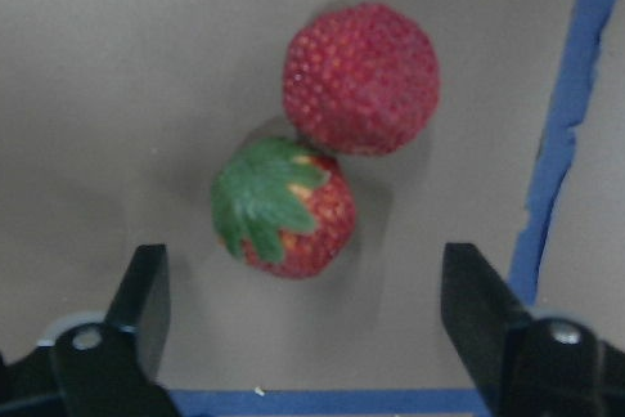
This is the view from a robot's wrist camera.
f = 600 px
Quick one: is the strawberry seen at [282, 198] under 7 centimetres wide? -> Yes.
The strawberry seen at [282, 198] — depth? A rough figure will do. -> 12 centimetres.
